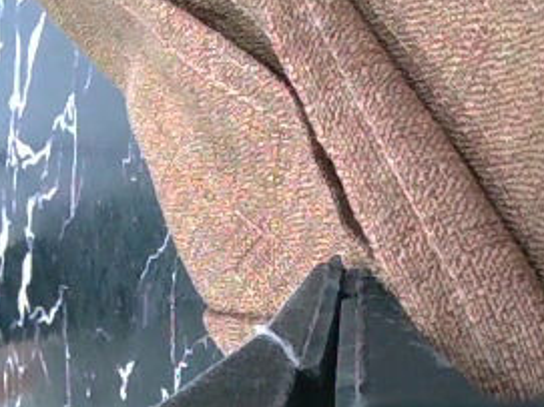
- I'd like the distance from the camera to the spot at column 141, row 269. Give it in mm. Return JSON.
- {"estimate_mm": 253}
- I'd like the distance from the camera to the spot at column 251, row 393. Give it in mm. Return JSON.
- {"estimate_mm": 89}
- I'd like the distance from the camera to the spot at column 25, row 341. Give it in mm. Return JSON.
- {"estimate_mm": 362}
- I'd like the distance from the camera to the spot at column 159, row 397. Give it in mm. Return JSON.
- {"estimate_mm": 249}
- I'd like the distance from the camera to the spot at column 534, row 63. Give it in mm. Return JSON.
- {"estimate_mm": 118}
